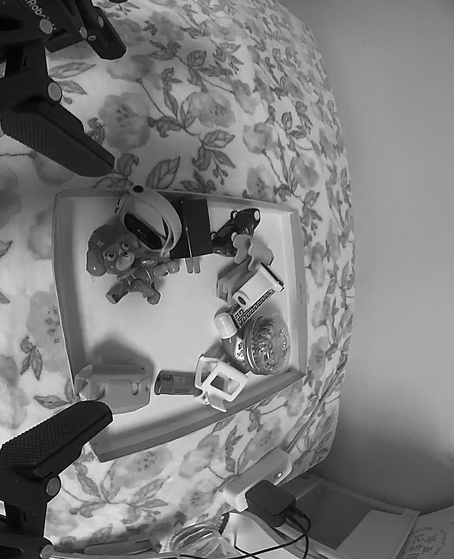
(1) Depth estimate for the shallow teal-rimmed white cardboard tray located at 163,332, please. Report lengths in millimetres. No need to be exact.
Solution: 252 millimeters
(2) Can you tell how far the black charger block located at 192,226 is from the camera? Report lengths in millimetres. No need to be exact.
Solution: 229 millimeters
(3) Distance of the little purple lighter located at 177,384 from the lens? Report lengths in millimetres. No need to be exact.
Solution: 248 millimeters
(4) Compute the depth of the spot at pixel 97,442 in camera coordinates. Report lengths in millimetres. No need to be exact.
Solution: 201 millimeters
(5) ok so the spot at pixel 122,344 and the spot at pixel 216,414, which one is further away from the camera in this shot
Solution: the spot at pixel 216,414
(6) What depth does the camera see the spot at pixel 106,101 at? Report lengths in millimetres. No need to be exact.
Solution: 215 millimeters
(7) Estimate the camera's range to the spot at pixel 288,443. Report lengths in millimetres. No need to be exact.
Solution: 390 millimeters
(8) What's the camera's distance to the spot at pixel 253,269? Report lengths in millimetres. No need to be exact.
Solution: 280 millimeters
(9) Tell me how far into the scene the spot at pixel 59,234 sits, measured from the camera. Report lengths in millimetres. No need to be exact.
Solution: 192 millimeters
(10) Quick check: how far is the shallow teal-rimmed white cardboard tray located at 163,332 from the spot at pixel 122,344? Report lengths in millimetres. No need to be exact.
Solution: 42 millimeters
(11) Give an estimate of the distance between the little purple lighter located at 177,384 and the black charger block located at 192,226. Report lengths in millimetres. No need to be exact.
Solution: 150 millimeters
